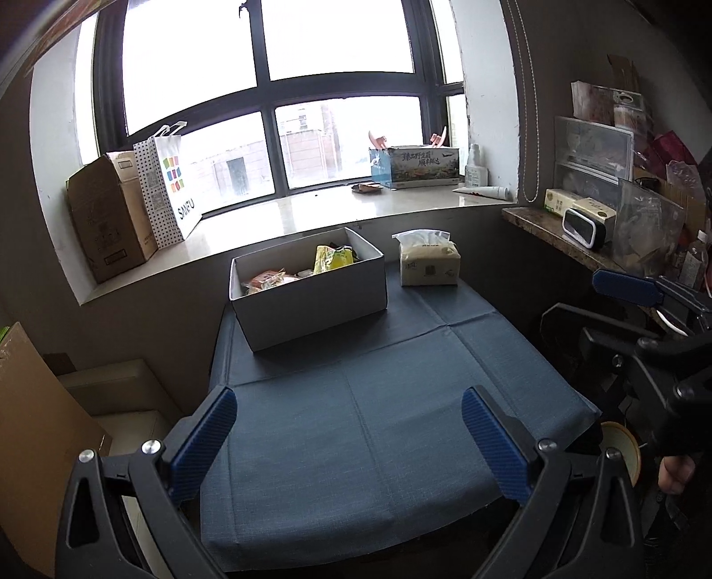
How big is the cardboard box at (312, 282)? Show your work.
Physical size ≈ 28.5 cm
Opposite edges: (233, 308), (383, 259)
Size in the image = √((383 - 233)² + (308 - 259)²) = 158 px
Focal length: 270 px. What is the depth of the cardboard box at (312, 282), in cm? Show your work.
Distance from the camera = focal length · physical size / size in the image = 270 · 28.5 / 158 = 48.7 cm
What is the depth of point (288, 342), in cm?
51.7
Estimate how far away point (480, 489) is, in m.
0.250
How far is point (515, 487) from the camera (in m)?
0.062
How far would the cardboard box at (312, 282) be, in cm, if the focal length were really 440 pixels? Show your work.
Distance from the camera = focal length · physical size / size in the image = 440 · 28.5 / 158 = 79.4 cm
